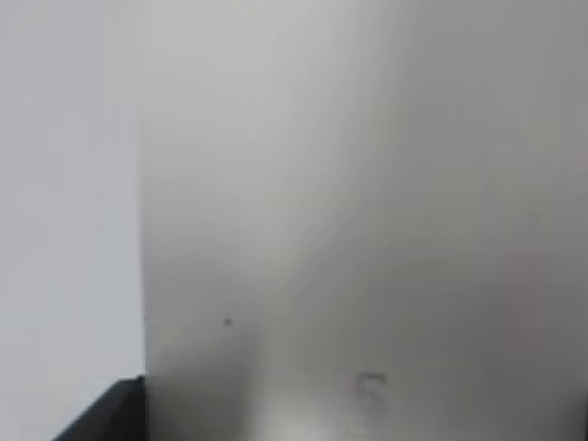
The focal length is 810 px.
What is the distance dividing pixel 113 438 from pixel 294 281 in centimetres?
3.0

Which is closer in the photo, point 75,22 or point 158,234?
point 158,234

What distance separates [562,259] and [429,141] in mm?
24

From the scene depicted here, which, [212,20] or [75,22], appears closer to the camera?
[212,20]

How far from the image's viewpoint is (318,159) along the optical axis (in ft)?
0.345

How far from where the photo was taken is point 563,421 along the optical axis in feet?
0.356

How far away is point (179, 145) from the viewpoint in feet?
0.352

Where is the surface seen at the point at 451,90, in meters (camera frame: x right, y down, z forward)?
(0.020, -0.016, 0.102)

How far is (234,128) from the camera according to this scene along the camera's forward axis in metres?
0.106

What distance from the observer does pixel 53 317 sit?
24.0cm

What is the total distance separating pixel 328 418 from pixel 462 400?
1.9 centimetres

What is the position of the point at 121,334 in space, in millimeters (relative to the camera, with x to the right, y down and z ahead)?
(-49, 33, 237)

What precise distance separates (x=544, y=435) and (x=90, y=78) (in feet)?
0.528

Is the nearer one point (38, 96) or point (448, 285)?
point (448, 285)

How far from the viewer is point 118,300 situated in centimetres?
23.5

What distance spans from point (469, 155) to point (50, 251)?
16.2 cm

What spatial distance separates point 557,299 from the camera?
10.6cm

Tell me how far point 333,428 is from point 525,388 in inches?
1.06

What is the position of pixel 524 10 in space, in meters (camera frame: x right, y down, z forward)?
(0.028, -0.026, 0.100)

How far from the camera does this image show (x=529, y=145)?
0.103m

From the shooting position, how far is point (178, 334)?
11.1cm
